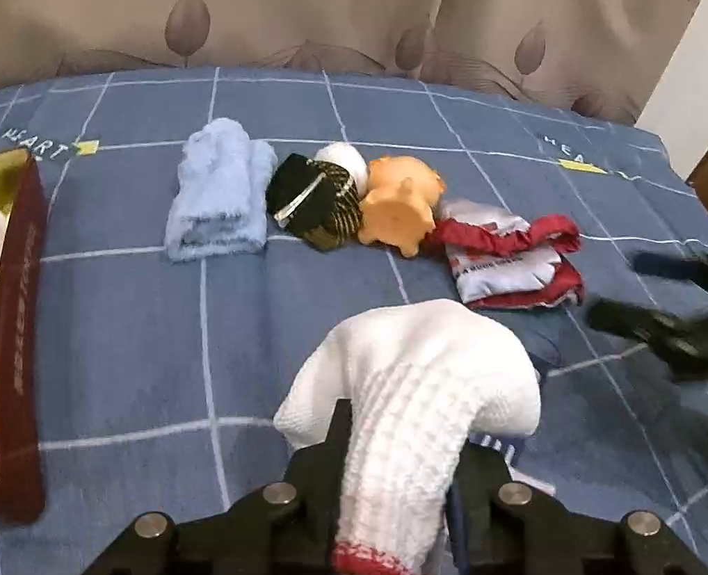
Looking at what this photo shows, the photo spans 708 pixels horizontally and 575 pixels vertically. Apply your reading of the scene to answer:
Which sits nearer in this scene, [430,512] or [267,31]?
[430,512]

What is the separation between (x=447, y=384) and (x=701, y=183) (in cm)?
111.5

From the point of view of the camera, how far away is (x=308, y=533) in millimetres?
67

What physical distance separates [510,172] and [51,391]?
0.416 meters

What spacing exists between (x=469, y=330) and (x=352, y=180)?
0.616ft

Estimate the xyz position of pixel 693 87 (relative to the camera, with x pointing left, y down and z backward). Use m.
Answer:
(-0.654, -0.406, -0.574)

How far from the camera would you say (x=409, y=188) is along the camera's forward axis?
25.8 centimetres

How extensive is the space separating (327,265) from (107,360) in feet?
0.469

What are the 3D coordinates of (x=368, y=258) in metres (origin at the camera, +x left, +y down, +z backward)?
(-0.009, -0.019, -0.279)

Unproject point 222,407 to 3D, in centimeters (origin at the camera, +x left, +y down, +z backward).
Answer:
(6.3, 5.6, -19.1)

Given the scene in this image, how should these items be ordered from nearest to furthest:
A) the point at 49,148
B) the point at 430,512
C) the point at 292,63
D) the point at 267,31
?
the point at 430,512, the point at 49,148, the point at 267,31, the point at 292,63

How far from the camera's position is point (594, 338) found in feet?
0.885

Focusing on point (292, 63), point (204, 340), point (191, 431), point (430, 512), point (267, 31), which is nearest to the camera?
point (430, 512)

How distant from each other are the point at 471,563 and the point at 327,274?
0.700ft

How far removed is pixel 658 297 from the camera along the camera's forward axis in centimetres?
32.1

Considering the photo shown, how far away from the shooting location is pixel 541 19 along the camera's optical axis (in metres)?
0.447

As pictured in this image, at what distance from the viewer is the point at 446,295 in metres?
0.272

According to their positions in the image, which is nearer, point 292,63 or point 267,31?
point 267,31

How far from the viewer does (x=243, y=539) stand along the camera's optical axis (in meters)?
0.062

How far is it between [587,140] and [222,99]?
0.484 metres

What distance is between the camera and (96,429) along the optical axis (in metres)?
0.168

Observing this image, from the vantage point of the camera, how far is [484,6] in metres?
0.425

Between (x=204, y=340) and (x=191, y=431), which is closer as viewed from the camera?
(x=191, y=431)
